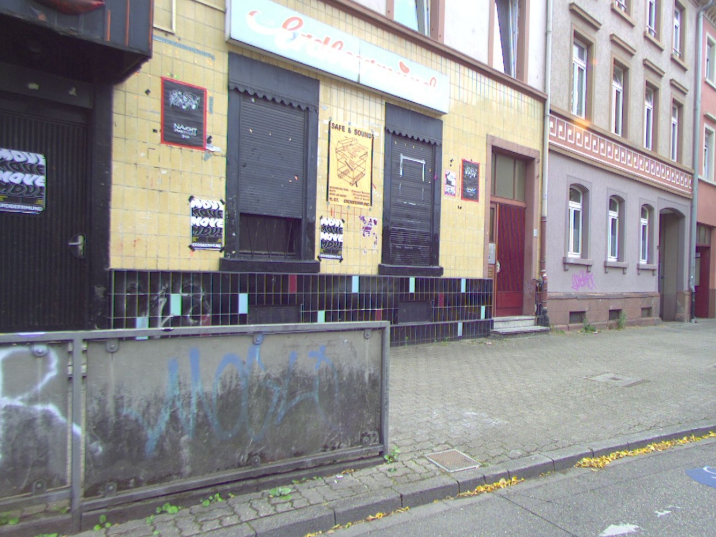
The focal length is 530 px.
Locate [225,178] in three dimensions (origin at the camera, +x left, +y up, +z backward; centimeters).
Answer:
(167, 109, -690)

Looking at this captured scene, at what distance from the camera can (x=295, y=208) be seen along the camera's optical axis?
7604 millimetres

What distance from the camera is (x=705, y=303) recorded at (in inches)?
797

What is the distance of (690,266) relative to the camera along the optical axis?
17886 millimetres

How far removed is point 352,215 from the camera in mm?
8234

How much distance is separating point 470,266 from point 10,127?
24.1 ft

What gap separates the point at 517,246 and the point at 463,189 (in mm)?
2376

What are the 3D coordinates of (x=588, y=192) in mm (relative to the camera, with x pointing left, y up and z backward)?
(-5857, 1861, -13207)

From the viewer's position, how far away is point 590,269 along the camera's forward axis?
1322 centimetres

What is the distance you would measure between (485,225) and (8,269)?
774 cm

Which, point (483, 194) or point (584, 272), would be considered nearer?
point (483, 194)

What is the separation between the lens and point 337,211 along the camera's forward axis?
8051 mm

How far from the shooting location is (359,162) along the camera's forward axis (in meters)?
8.29

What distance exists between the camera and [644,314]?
50.5 ft

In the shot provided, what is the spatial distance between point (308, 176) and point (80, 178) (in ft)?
9.46

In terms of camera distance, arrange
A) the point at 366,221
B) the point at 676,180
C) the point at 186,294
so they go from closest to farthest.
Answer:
the point at 186,294 → the point at 366,221 → the point at 676,180

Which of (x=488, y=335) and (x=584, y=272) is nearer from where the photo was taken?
(x=488, y=335)

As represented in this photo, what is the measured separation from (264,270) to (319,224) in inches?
45.7

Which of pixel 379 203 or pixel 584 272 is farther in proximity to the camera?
pixel 584 272

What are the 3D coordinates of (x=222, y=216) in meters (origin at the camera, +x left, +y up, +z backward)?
(1.70, 0.62, -6.87)

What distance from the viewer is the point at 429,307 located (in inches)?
367

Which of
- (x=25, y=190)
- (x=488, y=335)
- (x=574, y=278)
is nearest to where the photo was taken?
(x=25, y=190)

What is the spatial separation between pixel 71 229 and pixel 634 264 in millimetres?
14295
